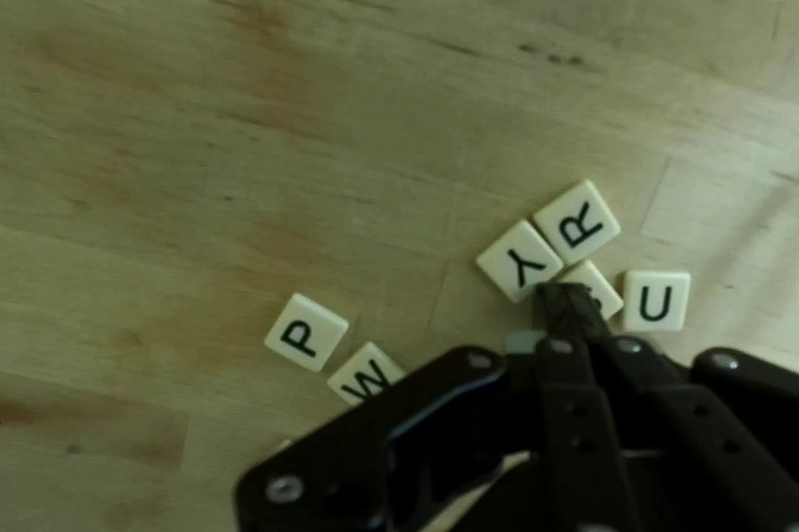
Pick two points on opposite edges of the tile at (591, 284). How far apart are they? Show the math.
Physical span ≈ 2.0 cm
Opposite edges: (571, 268), (621, 308)
Span in the image = √((621 − 571)² + (308 − 268)²) = 64 px
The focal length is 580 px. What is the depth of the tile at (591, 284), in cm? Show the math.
Depth = focal length × physical span / span in the image = 580 × 2.0 / 64 = 18.1 cm
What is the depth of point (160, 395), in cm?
17.9
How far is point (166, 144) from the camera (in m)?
0.156
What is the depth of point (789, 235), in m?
0.172
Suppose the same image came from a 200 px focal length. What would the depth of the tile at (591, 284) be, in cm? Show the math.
Depth = focal length × physical span / span in the image = 200 × 2.0 / 64 = 6.2 cm
